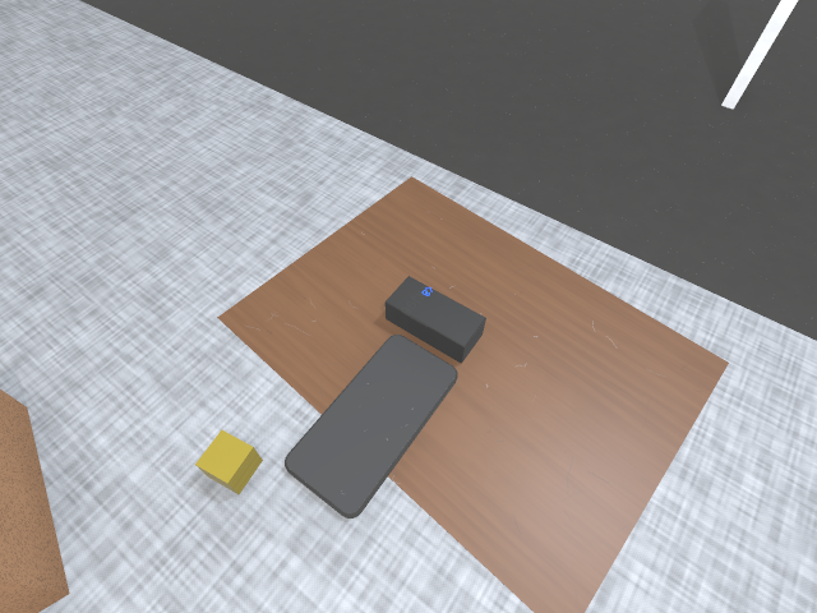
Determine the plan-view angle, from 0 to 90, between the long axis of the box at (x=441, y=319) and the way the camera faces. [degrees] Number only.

56

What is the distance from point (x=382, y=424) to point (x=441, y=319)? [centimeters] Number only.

9.8

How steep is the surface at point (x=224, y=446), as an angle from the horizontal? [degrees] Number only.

0

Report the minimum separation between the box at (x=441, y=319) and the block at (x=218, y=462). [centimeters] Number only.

15.5

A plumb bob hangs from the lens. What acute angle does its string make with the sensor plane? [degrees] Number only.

54

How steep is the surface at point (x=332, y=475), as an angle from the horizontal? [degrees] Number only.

0

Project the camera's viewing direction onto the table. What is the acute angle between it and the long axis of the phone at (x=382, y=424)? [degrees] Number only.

35

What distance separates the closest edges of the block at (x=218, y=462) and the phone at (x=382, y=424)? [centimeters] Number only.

1.8

